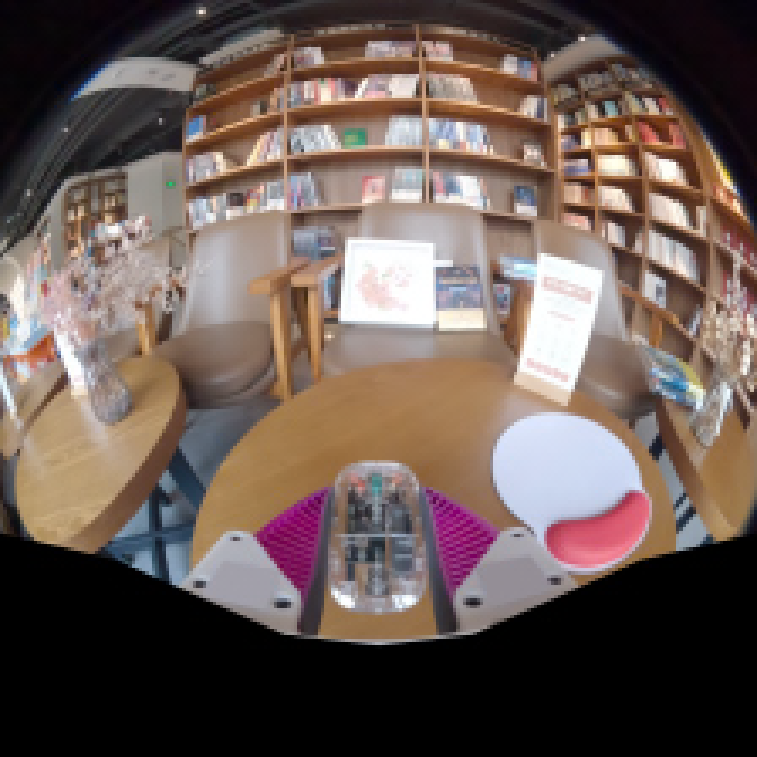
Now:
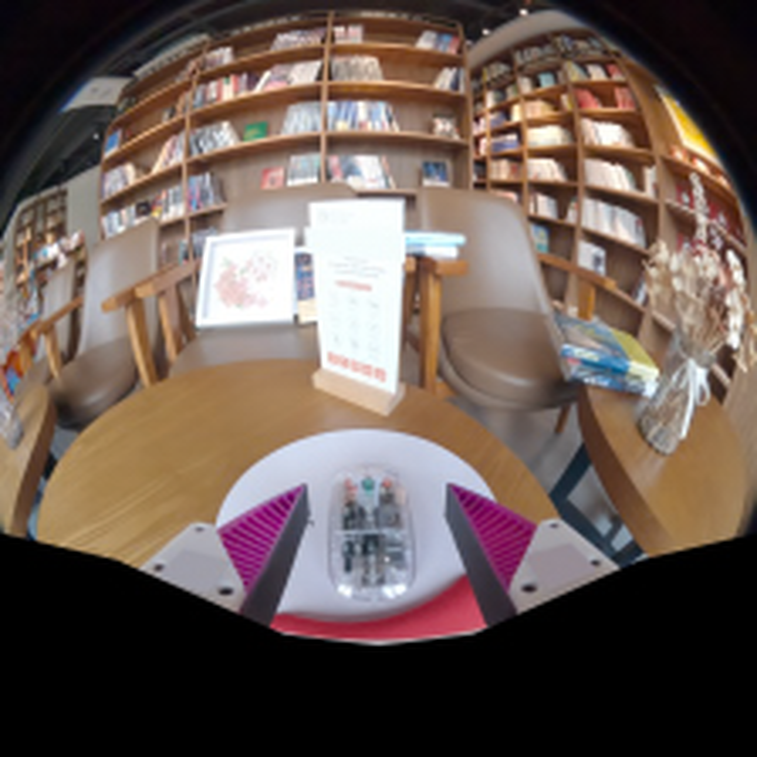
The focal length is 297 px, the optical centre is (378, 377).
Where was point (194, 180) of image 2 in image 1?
[294, 178]
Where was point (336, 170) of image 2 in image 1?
[437, 186]
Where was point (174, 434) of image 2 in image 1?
[412, 410]
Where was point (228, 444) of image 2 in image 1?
[470, 418]
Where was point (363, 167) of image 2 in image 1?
[462, 185]
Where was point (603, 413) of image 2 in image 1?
[673, 417]
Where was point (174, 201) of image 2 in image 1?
[272, 196]
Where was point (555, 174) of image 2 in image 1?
[624, 204]
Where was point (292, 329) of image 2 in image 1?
[431, 334]
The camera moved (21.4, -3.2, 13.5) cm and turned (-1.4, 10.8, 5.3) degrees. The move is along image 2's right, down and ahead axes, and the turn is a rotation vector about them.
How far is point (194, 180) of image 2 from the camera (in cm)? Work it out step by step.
In image 1: (294, 178)
Lens distortion: too large to triangulate
Estimated depth ≈ 123.2 cm
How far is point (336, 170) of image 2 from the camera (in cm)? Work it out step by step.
In image 1: (437, 186)
Lens distortion: too large to triangulate
Estimated depth ≈ 138.5 cm
